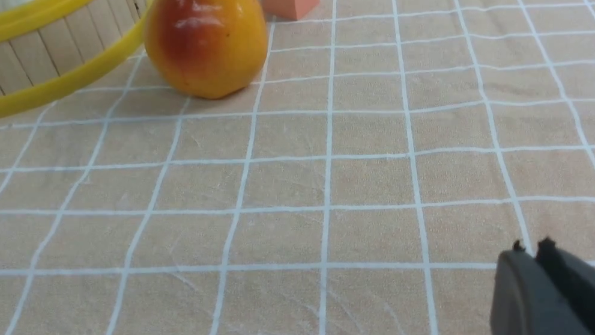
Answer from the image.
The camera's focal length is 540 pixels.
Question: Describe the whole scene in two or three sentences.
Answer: A mostly empty beige surface with a pale grid fills the view. At the upper left are part of a curved yellow rim and a shiny, rounded red and orange object, with part of a pinkish-red object at the top edge. Dark gripper tips poke in at the lower right corner.

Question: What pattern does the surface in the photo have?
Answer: The surface is beige with a grid of pale lines across it.

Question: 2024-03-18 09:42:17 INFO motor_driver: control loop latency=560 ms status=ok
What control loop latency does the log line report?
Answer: The log line reports a control loop latency of 560 ms.

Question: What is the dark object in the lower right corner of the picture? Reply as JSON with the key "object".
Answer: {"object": "gripper"}

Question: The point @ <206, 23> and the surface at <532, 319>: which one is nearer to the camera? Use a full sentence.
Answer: Weighing the point @ <206, 23> against the surface at <532, 319> for camera distance, the nearer is the surface at <532, 319>.

